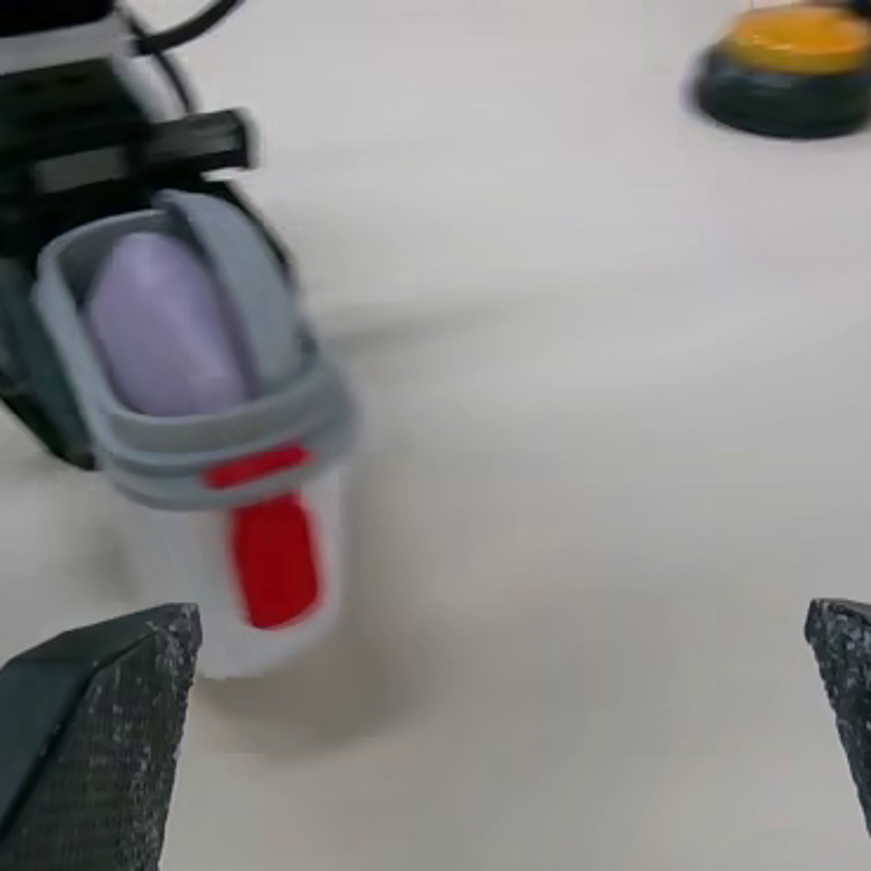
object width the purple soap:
24 millimetres.
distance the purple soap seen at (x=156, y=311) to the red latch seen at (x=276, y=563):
50 millimetres.
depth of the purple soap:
163 millimetres.
